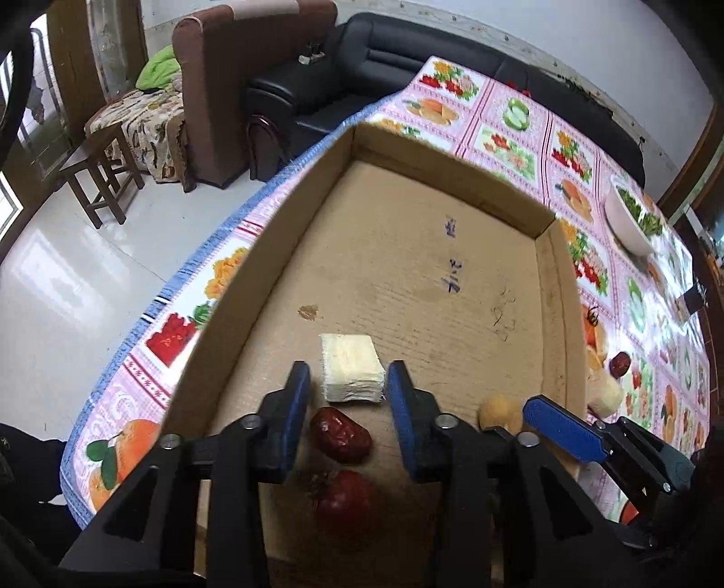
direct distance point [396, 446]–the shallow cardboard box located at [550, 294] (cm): 17
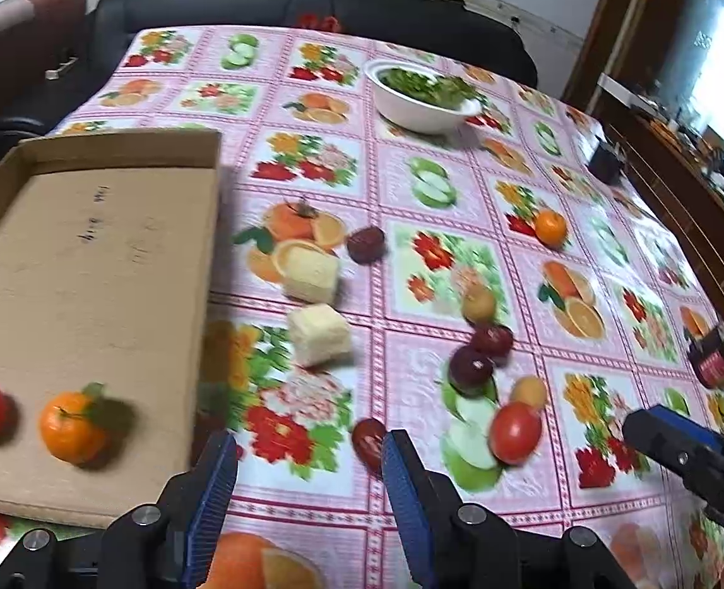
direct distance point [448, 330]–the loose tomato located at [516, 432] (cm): 9
